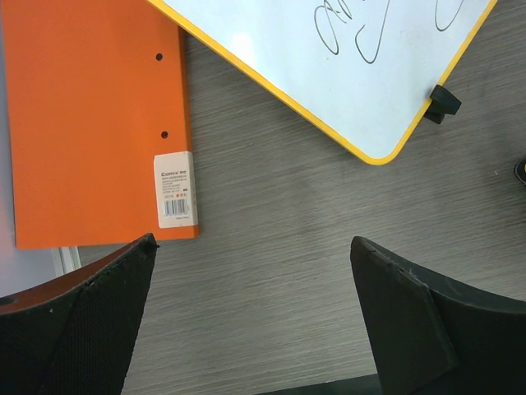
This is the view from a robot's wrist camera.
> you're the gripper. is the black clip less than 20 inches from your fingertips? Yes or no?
Yes
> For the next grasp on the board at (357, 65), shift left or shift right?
Right
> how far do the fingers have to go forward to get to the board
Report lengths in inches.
7.1 inches
